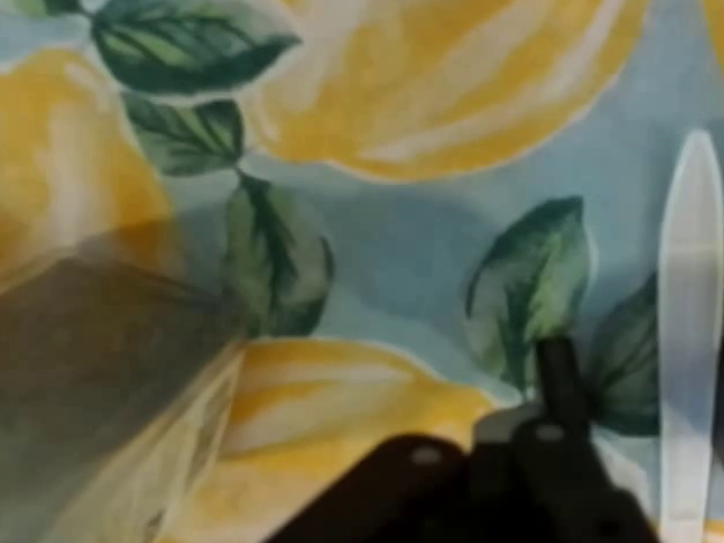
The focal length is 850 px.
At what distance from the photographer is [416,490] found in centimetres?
10.9

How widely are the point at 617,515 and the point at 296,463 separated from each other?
102 mm

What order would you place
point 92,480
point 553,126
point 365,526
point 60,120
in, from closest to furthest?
point 365,526 → point 92,480 → point 553,126 → point 60,120

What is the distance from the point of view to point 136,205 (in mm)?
175

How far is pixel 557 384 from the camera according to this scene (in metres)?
0.140

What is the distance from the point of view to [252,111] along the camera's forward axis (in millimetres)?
165

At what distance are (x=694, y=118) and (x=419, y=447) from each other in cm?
7.9

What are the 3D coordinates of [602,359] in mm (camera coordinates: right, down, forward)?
(47, 18, 163)

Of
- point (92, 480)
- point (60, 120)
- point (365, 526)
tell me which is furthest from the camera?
point (60, 120)

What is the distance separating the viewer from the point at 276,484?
0.614 ft

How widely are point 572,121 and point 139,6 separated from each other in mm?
82

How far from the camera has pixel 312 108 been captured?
0.162m

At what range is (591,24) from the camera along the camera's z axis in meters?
0.146

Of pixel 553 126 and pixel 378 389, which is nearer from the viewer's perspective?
pixel 553 126

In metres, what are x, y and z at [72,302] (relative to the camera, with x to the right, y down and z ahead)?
(-0.051, 0.006, 0.162)

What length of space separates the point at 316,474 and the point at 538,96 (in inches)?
3.63

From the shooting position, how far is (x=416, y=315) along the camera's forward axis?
169 mm

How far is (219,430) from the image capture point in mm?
179

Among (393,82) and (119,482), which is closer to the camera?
(119,482)

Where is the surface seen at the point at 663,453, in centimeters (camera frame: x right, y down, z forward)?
(6.1, 3.7, 16.4)

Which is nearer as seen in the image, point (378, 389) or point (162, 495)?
point (162, 495)

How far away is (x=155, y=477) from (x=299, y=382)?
0.134ft
